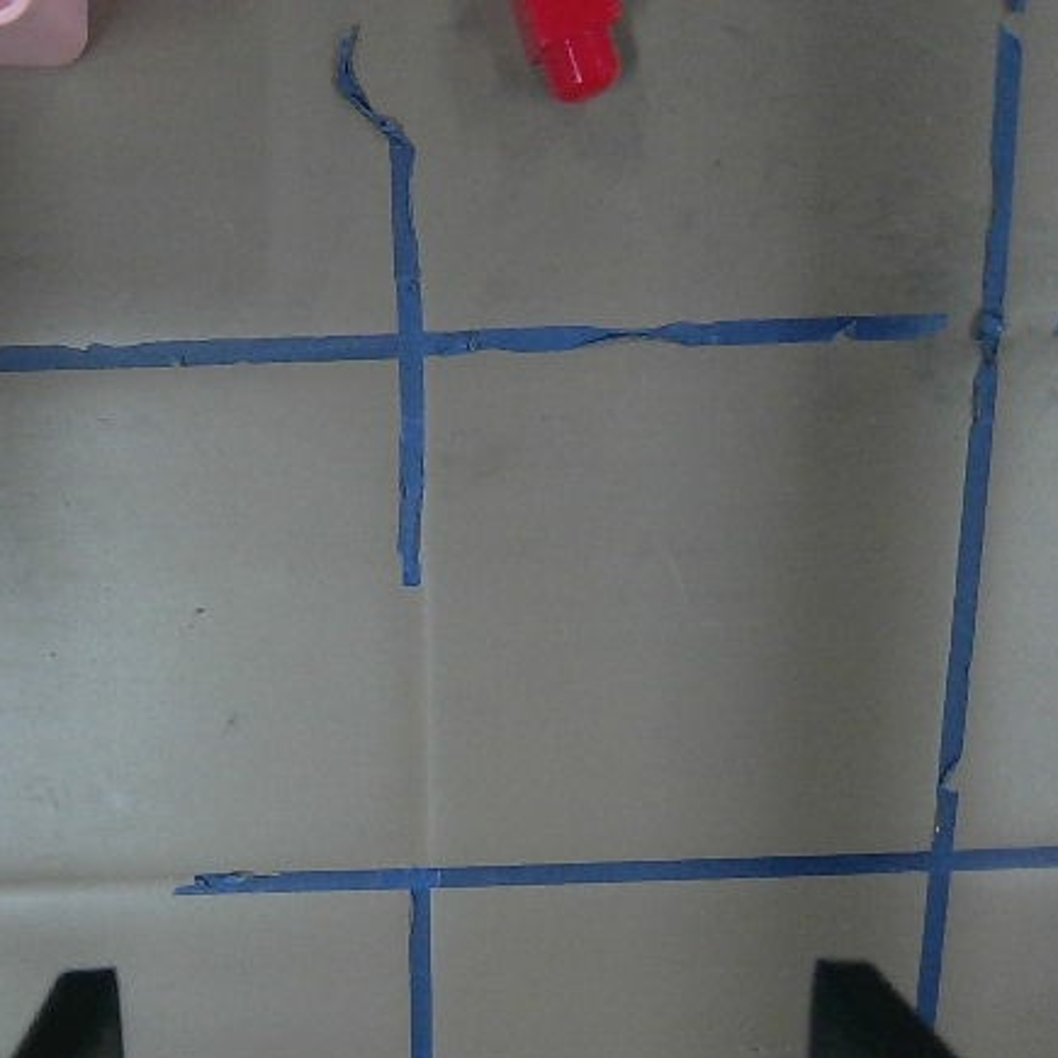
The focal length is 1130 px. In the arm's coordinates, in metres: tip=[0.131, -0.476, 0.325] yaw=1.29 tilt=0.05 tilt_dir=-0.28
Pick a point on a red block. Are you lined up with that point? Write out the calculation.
Red block: pixel (567, 42)
Going straight down, the gripper lands at: (403, 592)
Gap right in the image ≈ 0.063 m
Gap up in the image ≈ 0.209 m
Image right, in the arm's axes = (cos(yaw), sin(yaw)) = (cos(1.29), sin(1.29)) = (0.277, 0.961)
Image up, in the arm's axes = (-sin(yaw), cos(yaw)) = (-0.961, 0.277)
Move = gap right × image right + gap up × image up = 0.063 × (0.277, 0.961) + 0.209 × (-0.961, 0.277) = (-0.183, 0.118) m
New position = tip + move = (0.131, -0.476) + (-0.183, 0.118) = (-0.052, -0.358) m
Distance to move = √((-0.183)² + 0.118²) = 0.218 m
Lined up (within 0.02 m)? 0.218 ≥ 0.02, so no
